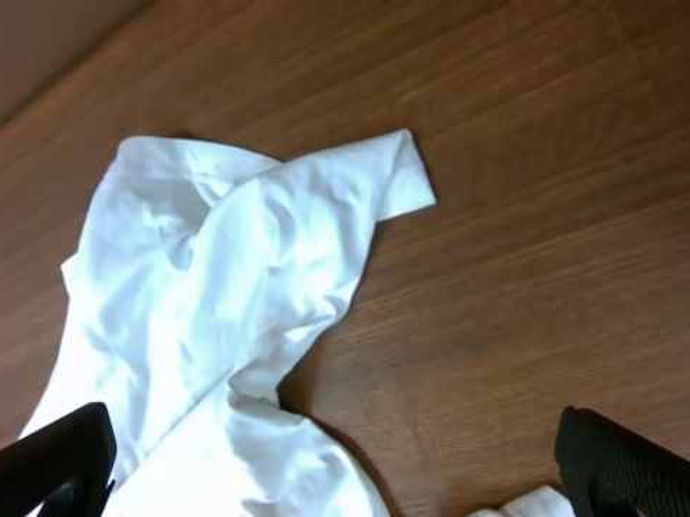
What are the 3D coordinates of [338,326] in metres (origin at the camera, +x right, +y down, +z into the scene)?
(-0.004, 0.040, 0.274)

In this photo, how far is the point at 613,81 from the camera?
8.69 inches

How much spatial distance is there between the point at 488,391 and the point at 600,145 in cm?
13.5

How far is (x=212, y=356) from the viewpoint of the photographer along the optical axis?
30.5cm

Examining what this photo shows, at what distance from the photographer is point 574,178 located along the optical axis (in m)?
0.23

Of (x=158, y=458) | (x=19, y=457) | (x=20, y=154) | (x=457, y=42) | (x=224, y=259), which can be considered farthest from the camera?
(x=20, y=154)

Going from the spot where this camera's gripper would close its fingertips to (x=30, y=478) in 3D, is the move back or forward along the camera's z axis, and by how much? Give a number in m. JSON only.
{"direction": "back", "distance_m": 0.026}

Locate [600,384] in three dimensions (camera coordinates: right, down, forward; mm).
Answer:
(124, 61, 226)

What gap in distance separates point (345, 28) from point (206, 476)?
0.969 ft

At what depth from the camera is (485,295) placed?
24.4 centimetres

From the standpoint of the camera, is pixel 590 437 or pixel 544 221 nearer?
pixel 590 437

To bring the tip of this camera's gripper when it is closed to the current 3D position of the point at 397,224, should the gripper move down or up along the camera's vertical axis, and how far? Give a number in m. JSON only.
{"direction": "up", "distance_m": 0.053}

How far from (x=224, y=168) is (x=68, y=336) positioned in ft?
0.60

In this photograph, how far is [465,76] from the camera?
0.24 meters

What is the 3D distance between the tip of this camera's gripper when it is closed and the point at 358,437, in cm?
19.0

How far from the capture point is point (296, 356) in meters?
0.28

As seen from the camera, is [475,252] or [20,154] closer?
[475,252]

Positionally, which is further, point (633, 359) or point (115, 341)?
point (115, 341)

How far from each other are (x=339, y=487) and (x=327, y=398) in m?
0.05

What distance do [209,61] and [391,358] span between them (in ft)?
0.72

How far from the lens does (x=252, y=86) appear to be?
290mm

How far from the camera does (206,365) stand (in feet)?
1.01

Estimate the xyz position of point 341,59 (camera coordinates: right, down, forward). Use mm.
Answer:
(-2, -115, 269)

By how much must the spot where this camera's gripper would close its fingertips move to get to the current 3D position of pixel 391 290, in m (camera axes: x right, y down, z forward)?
(0.026, -0.016, 0.167)

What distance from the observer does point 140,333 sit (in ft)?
1.06

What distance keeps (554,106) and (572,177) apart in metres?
0.04

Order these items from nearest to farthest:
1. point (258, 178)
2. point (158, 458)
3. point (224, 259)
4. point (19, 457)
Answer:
1. point (19, 457)
2. point (258, 178)
3. point (224, 259)
4. point (158, 458)
